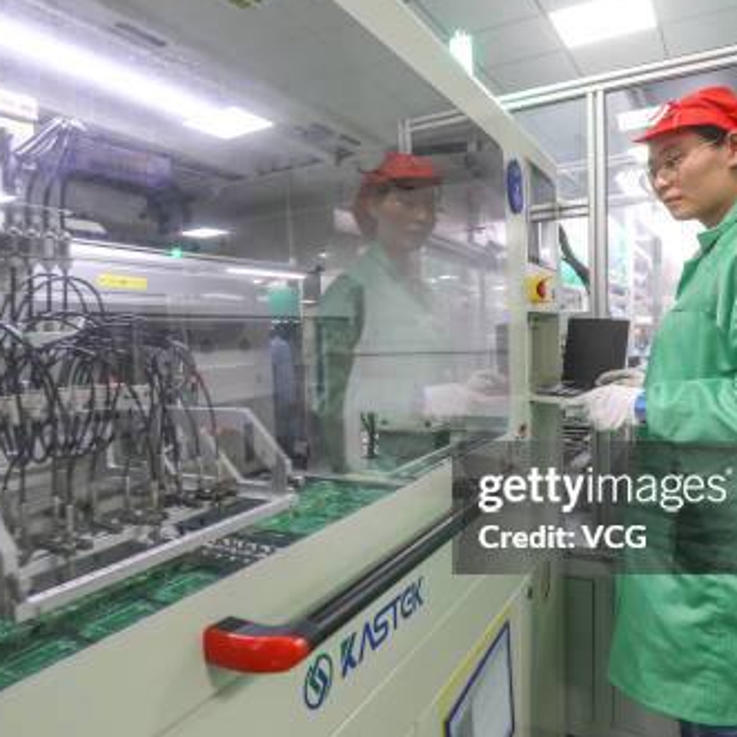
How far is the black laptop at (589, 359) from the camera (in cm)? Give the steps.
Endpoints: (538, 389), (630, 322)
True size ~ 35.7 cm
Size in pixels = sqrt((630 - 538)**2 + (389 - 322)**2) = 114 px
Focal length ~ 630 px
Depth = focal length * true size / size in pixels = 630 * 35.7 / 114 = 197.3 cm
